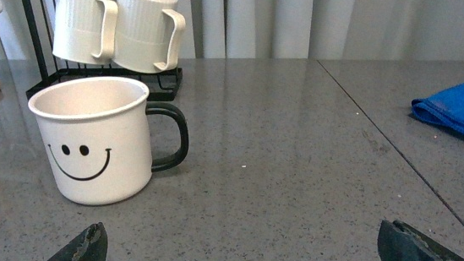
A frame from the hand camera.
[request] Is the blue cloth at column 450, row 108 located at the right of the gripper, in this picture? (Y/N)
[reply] Y
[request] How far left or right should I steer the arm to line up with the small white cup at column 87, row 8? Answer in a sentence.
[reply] The TCP must translate sideways to align with the small white cup at column 87, row 8, by 160 mm left.
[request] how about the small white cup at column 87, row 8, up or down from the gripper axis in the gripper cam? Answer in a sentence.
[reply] In the camera picture, the vertical way to aim at the small white cup at column 87, row 8 is up.
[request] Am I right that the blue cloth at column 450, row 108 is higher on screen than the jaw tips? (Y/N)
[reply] Y.
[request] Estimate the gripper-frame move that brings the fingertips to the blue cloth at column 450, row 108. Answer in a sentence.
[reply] The hand-frame displacement from the fingertips to the blue cloth at column 450, row 108 is 283 mm right, 82 mm down and 297 mm forward.
